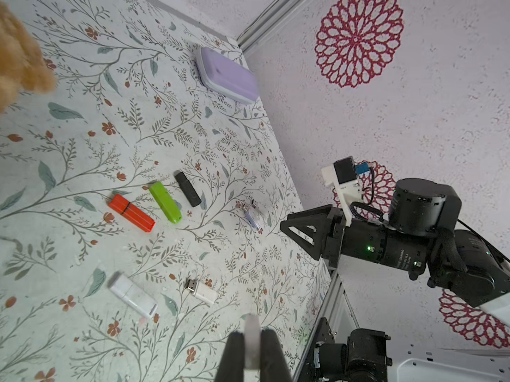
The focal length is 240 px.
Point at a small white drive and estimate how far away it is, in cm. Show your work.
Position in the image: (125, 289)
Endpoints: (113, 280), (154, 312)
Size in the image = √((154 − 113)² + (312 − 280)²) = 52 px
True size ≈ 5.5 cm
Distance = focal length × true size / size in the image = 240 × 5.5 / 52 = 25.4 cm
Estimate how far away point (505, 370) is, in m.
0.380
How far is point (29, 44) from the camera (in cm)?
19.2
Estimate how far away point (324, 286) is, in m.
0.661
